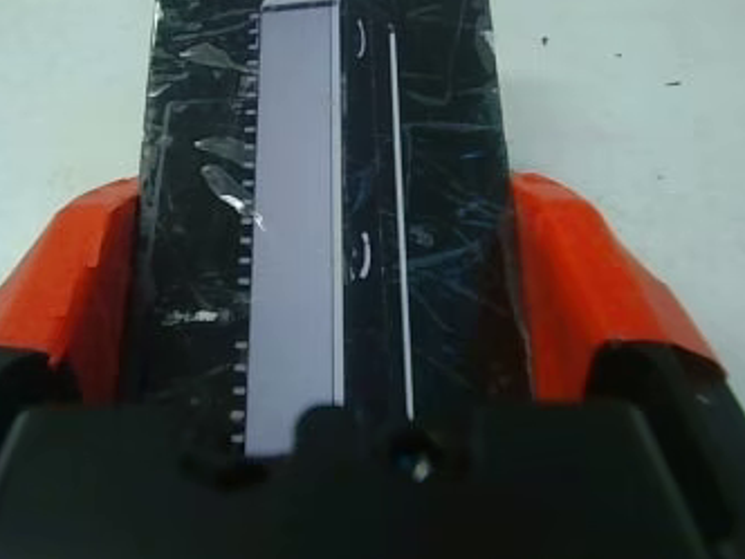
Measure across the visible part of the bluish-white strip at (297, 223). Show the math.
Real size: about 1.4 cm
Opposite edges: (254, 223), (342, 223)
Size in the image = 342 - 254 = 88 px
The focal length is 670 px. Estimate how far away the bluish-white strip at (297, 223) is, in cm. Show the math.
Distance = focal length * real size / size in the image = 670 * 1.4 / 88 = 10.7 cm
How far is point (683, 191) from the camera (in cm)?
14.5
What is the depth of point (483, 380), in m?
0.099
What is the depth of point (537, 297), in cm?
10.1
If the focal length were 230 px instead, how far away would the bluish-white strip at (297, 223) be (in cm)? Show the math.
Distance = focal length * real size / size in the image = 230 * 1.4 / 88 = 3.7 cm
